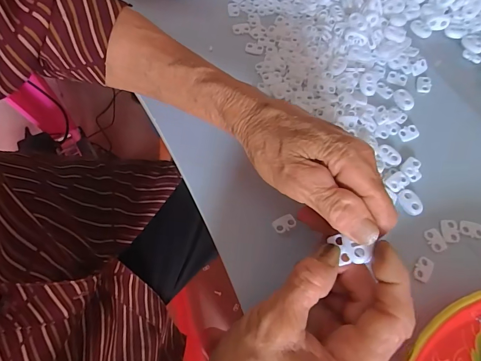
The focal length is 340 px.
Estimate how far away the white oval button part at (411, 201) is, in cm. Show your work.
Edges: (401, 190), (419, 214)
Real size ≈ 2.4 cm
Size in the image = √((419 − 401)² + (214 − 190)²) = 30 px
Depth = focal length × real size / size in the image = 340 × 2.4 / 30 = 27.2 cm
